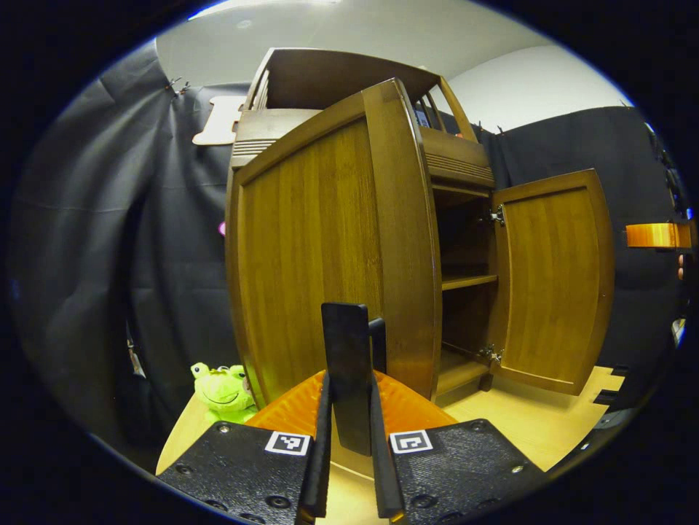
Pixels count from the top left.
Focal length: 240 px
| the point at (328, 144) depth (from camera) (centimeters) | 18.0 |
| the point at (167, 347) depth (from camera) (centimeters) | 51.4 |
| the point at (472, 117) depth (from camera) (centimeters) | 107.2 |
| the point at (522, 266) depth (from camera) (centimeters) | 40.6 |
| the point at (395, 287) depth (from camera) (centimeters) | 14.7 |
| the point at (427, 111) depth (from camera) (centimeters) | 63.4 |
